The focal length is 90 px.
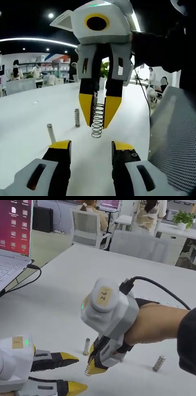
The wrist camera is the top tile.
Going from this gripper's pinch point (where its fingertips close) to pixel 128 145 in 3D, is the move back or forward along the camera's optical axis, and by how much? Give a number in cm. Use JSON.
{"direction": "back", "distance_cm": 2.6}

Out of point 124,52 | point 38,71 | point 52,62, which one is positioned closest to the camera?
point 124,52

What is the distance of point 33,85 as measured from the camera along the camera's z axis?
0.977m

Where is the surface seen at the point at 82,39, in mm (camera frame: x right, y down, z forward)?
(-21, -88, 106)

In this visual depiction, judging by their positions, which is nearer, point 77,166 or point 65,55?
point 77,166

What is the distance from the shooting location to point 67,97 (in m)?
0.580

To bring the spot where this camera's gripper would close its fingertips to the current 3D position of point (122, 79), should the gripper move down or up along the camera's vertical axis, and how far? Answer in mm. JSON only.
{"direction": "up", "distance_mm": 88}

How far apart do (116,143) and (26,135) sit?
250 millimetres

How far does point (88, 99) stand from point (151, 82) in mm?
3849

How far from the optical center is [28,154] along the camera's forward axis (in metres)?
0.115

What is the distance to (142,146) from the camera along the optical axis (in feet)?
0.574

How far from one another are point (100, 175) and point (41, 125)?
0.781 feet

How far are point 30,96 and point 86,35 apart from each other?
748 millimetres

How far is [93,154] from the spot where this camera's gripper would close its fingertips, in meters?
0.073

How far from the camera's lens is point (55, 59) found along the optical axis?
4110 millimetres

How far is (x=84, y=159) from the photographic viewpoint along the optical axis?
5.62 inches

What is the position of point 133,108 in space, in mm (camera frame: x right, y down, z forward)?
(192, 52, 435)

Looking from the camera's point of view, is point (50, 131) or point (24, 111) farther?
point (24, 111)

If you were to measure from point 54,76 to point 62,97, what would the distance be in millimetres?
2715

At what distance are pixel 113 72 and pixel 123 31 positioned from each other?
0.060 metres

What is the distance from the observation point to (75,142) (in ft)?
0.616

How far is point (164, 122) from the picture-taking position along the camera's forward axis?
0.725ft

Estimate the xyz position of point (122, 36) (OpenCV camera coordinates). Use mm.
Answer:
(34, -84, 93)

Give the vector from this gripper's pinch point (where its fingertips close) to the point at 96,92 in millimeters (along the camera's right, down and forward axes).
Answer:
(0, -71, 16)

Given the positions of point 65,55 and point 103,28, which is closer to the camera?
point 103,28

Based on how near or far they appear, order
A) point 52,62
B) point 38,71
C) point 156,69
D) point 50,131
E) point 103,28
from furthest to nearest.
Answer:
point 52,62, point 156,69, point 38,71, point 50,131, point 103,28

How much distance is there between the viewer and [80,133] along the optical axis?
0.225 metres
